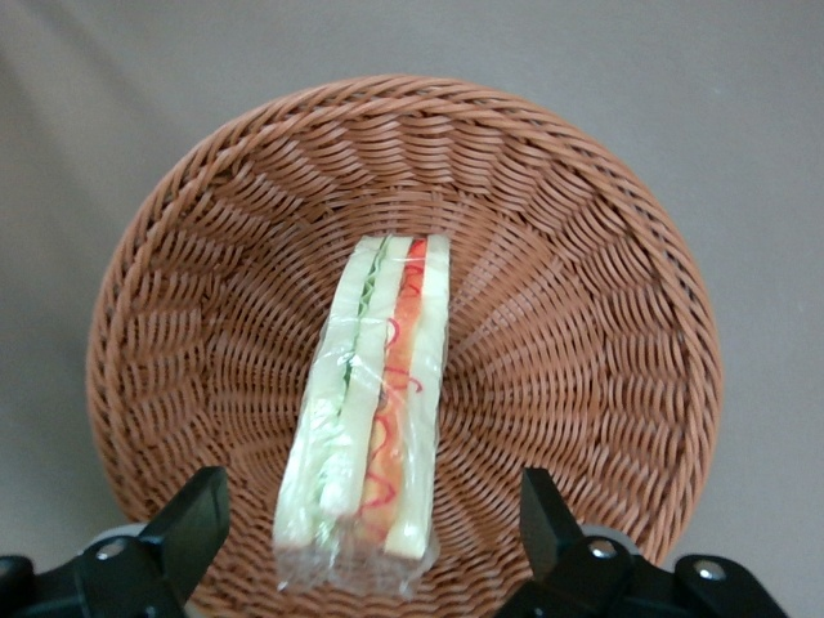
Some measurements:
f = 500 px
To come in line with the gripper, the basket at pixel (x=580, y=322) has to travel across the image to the left.
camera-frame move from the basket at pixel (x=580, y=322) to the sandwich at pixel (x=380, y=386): 9.9 centimetres to the left, 2.3 centimetres down and 7.3 centimetres back
